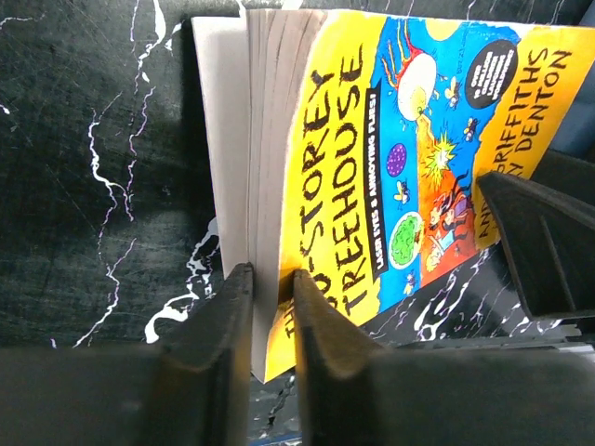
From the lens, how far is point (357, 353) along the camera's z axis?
0.071 metres

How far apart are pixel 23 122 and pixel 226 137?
2.62 inches

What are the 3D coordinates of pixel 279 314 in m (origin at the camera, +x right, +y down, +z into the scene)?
(-0.007, 0.033, 0.143)

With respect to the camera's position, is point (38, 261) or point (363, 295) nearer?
point (38, 261)

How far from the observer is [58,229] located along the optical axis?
0.149m

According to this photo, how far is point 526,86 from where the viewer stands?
0.651 feet

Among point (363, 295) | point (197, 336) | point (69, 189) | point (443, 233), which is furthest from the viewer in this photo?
point (443, 233)

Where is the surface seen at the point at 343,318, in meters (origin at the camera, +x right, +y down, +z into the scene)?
(0.011, 0.022, 0.095)

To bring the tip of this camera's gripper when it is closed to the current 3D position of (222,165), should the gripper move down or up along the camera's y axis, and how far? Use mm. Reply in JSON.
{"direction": "up", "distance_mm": 40}

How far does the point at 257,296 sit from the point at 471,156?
13.0cm

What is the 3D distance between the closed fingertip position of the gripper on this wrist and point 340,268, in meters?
0.030

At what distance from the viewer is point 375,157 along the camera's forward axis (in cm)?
15.5

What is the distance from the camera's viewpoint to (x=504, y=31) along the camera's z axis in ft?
0.564

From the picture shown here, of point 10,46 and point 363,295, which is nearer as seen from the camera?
point 10,46

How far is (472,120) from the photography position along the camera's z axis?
0.617ft

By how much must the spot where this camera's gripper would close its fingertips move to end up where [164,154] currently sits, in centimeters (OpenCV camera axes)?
(-4.3, -4.6, 0.7)

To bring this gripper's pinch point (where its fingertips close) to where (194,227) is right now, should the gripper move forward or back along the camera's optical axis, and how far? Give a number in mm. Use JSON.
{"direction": "forward", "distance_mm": 29}

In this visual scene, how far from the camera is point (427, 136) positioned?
17.2 centimetres

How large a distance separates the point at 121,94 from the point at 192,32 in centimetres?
3.3

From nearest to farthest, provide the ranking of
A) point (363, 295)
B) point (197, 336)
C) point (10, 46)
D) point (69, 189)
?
1. point (197, 336)
2. point (10, 46)
3. point (69, 189)
4. point (363, 295)

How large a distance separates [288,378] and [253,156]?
19.2 centimetres

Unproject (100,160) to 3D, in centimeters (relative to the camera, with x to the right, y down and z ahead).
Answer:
(-7.2, -2.3, 14.5)

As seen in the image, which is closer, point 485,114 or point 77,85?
point 77,85

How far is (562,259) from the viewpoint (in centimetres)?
20.0

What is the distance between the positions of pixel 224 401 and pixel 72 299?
0.137 metres

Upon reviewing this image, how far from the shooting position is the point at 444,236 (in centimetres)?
21.6

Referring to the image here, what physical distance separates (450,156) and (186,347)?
0.159m
